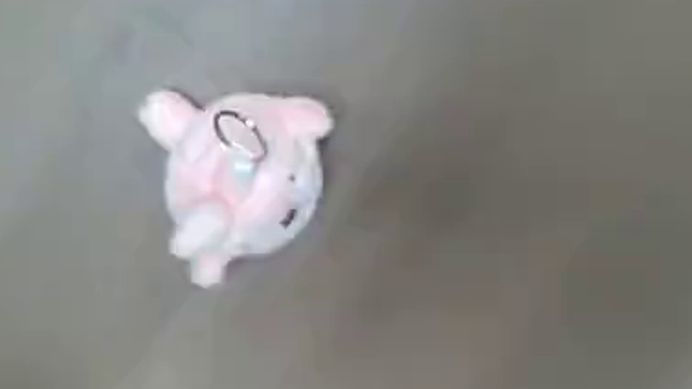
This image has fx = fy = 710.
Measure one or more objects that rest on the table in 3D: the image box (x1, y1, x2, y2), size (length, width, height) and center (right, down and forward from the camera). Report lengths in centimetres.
- pink plush toy: [138, 90, 332, 286]; [9.1, 8.8, 8.6]; [-4.7, -1.3, 35.0] cm

